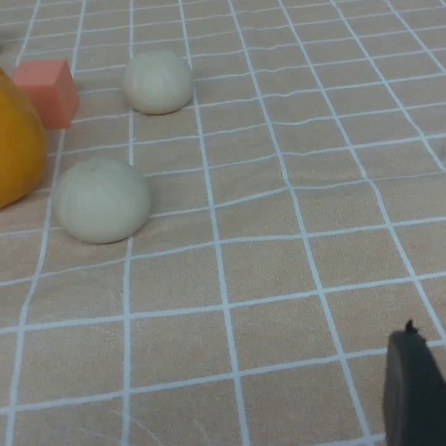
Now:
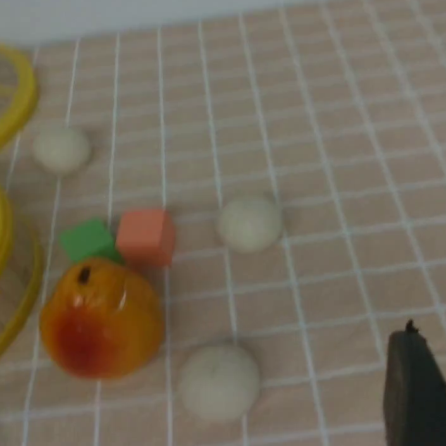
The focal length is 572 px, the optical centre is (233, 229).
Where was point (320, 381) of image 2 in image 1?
[219, 208]
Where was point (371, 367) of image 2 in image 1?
[276, 191]
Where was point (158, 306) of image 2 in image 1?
[39, 126]
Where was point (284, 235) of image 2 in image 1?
[195, 102]
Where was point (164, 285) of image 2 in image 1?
[58, 141]
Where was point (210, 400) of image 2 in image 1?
[88, 209]
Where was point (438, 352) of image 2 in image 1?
[350, 181]
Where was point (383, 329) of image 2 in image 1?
[293, 166]
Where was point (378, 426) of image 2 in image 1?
[280, 240]
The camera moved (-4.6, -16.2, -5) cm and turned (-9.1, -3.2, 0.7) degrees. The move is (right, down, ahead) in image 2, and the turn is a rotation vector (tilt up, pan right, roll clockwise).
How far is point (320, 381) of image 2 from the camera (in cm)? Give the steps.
Match in image 1: (219, 208)
Lens distortion: small
Without the rotation = (219, 208) rotated by (9.1, 3.2, -0.7) degrees = (250, 116)
Shift in y = 116 - 381 = -265 px
Pixels from centre = 116 - 229 = -113 px
Depth = (focal length · move down - pixels from centre · move ahead) / shift = (572 · (-16.2) - (-113) · (-5)) / (-265) = (-9266.4 - 565) / (-265) = -9831.4 / (-265) = 37.1 cm
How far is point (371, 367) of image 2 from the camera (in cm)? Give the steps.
Match in image 1: (276, 191)
Lens distortion: small
Without the rotation = (276, 191) rotated by (9.1, 3.2, -0.7) degrees = (309, 97)
Shift in y = 97 - 367 = -270 px
Pixels from centre = 97 - 229 = -132 px
Depth = (focal length · move down - pixels from centre · move ahead) / shift = (572 · (-16.2) - (-132) · (-5)) / (-270) = (-9266.4 - 660) / (-270) = -9926.4 / (-270) = 36.8 cm
